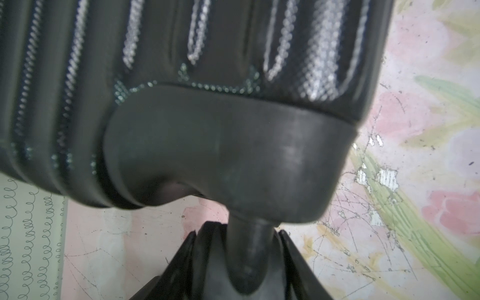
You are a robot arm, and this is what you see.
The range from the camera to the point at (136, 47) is 0.05 m.
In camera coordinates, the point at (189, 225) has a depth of 0.30 m.
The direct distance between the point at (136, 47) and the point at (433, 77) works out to 0.33 m.
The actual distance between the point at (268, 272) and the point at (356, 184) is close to 0.23 m.
